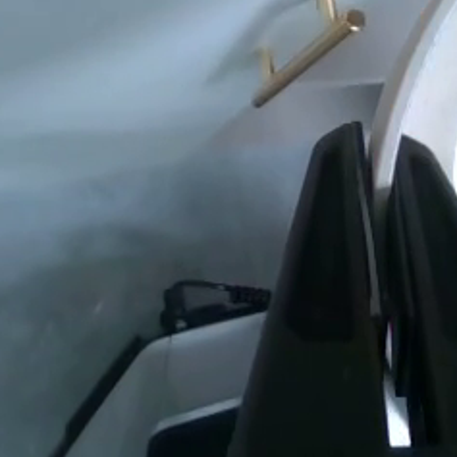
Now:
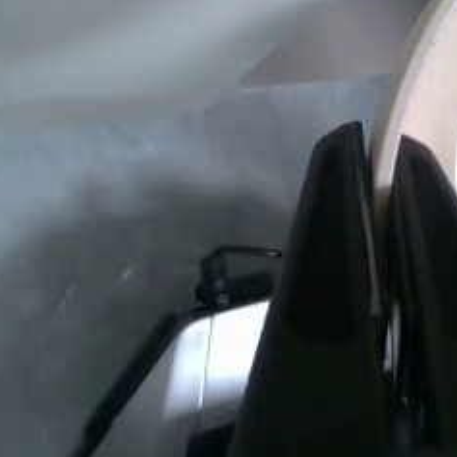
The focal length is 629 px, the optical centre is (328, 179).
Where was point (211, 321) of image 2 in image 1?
[168, 340]
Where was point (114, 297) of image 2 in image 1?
[93, 327]
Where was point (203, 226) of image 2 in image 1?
[170, 266]
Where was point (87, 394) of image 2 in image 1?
[68, 410]
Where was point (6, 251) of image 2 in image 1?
[3, 287]
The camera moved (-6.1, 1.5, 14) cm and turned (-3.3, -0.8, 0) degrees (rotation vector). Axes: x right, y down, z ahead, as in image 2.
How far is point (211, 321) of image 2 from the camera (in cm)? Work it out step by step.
Same point in image 1: (168, 340)
Lens distortion: small
With the camera's turn undone = (168, 340) rotated by (3.3, 0.8, 0) degrees = (179, 301)
Parallax in x = 179 - 211 = -32 px
Pixels from centre = 179 - 328 = -149 px
Depth = (focal length * move right - pixels from centre * move ahead) / parallax = (629 * (-6.1) - (-149) * 14) / (-32) = (-3836.9 - (-2086)) / (-32) = -1750.9 / (-32) = 54.7 cm
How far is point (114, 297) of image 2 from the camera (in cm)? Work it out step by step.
Same point in image 1: (93, 327)
Lens distortion: small
With the camera's turn undone = (93, 327) rotated by (3.3, 0.8, 0) degrees = (106, 289)
Parallax in x = 106 - 114 = -8 px, too small to triangulate
Depth ≈ 70.8 cm
